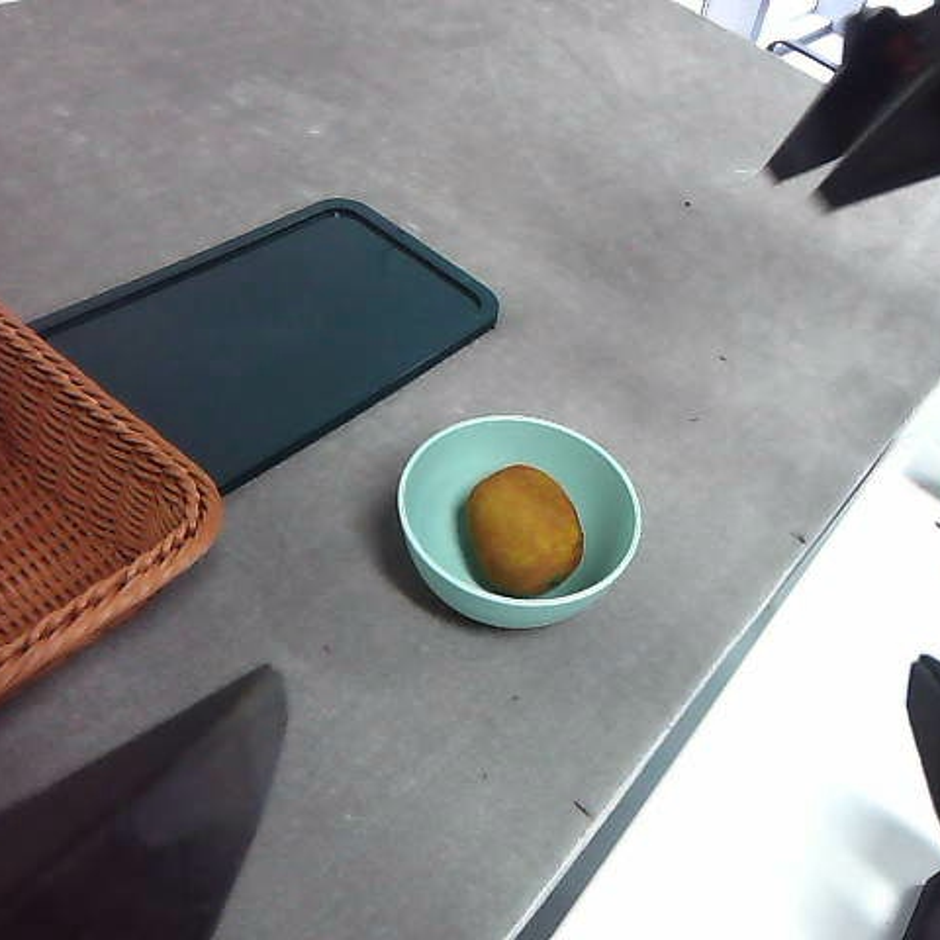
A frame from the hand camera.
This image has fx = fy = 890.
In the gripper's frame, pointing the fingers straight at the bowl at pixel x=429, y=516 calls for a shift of 9.0 cm to the left and 11.3 cm down.
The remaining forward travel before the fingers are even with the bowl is 32.1 cm.
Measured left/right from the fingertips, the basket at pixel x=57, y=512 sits 26.0 cm to the left.
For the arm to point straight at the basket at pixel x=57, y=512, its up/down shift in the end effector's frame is 9.7 cm down.
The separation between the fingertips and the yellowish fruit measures 32.3 cm.
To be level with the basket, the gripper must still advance 28.8 cm.
